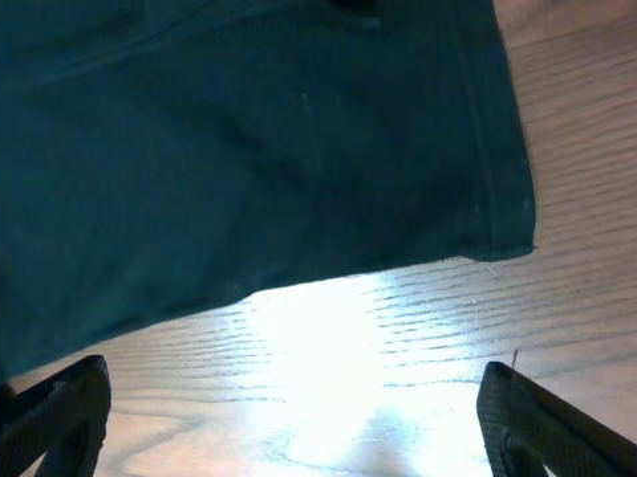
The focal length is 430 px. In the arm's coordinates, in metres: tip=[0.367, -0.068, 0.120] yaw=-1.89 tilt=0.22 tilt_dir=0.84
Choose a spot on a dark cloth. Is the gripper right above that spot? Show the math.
Dark cloth: pixel (161, 157)
Where the gripper would land: (348, 220)
Error right in the picture ≈ -0.101 m
Error up in the picture ≈ 0.028 m
Picture right, in the arm's axes = (cos(yaw), sin(yaw)) = (cos(-1.89), sin(-1.89)) = (-0.314, -0.949)
Picture up, in the arm's axes = (-sin(yaw), cos(yaw)) = (0.949, -0.314)
Move = error right × picture right + error up × picture up = -0.101 × (-0.314, -0.949) + 0.028 × (0.949, -0.314) = (0.058, 0.087) m
New position = tip + move = (0.367, -0.068) + (0.058, 0.087) = (0.425, 0.019) m
Distance to move = √(0.058² + 0.087²) = 0.105 m
Lined up (within 0.02 m)? 0.105 ≥ 0.02, so no
